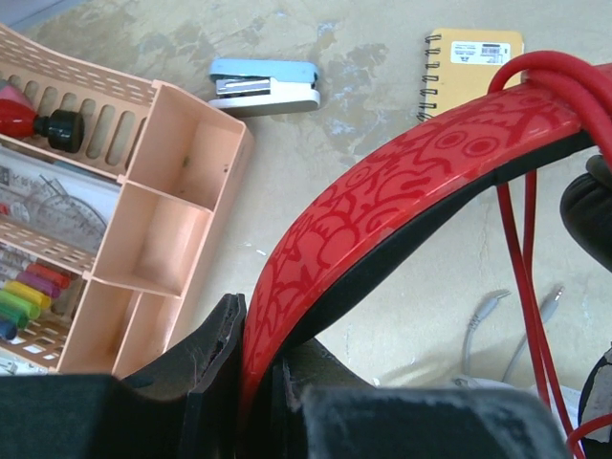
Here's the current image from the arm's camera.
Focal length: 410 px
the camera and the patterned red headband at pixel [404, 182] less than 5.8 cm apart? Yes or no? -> No.
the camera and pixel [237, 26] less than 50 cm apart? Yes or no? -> Yes.
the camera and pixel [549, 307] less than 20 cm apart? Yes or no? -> No.
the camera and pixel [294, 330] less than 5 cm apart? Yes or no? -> No.
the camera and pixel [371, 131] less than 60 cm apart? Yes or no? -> Yes.
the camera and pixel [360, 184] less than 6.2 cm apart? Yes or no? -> No.
